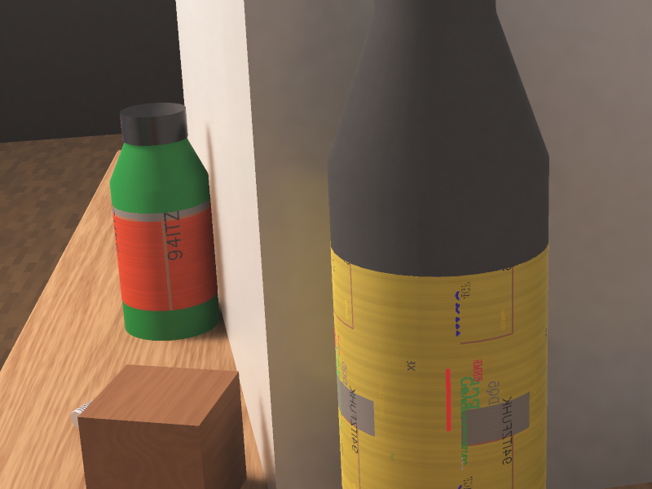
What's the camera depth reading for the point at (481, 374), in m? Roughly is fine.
roughly 0.33 metres
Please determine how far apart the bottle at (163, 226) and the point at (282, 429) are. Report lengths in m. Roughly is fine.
roughly 0.18 metres
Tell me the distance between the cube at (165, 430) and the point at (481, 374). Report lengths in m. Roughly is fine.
roughly 0.13 metres
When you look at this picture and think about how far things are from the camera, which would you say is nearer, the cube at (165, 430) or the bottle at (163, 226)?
the cube
